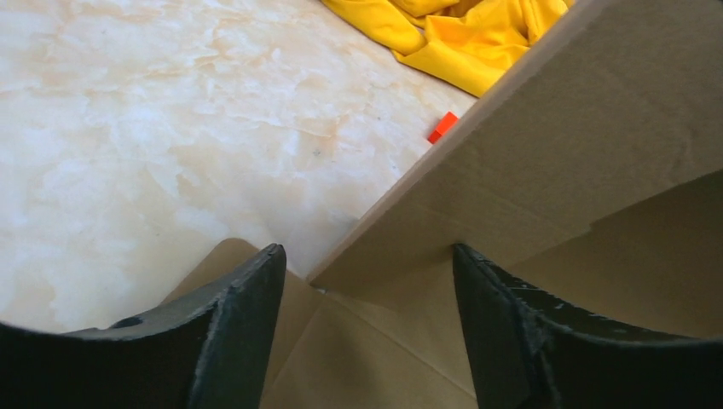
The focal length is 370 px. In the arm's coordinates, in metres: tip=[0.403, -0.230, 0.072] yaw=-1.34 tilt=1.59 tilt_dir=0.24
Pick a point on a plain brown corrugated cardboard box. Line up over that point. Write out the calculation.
Plain brown corrugated cardboard box: pixel (558, 182)
Spot straight below the gripper: (367, 252)
Error right in the image ≈ 0.027 m
Error up in the image ≈ -0.009 m (measured in the arm's xy plane; from this camera angle, the point appears above the landing spot)
Image right, in the arm's axes = (cos(yaw), sin(yaw)) = (cos(-1.34), sin(-1.34)) = (0.229, -0.973)
Image up, in the arm's axes = (-sin(yaw), cos(yaw)) = (0.973, 0.229)
Move = error right × image right + error up × image up = 0.027 × (0.229, -0.973) + (-0.009) × (0.973, 0.229) = (-0.003, -0.028) m
New position = tip + move = (0.403, -0.230) + (-0.003, -0.028) = (0.400, -0.258) m
Length of the move = √((-0.003)² + (-0.028)²) = 0.028 m
Lined up to begin with (within 0.02 m)? 0.028 ≥ 0.02, so no
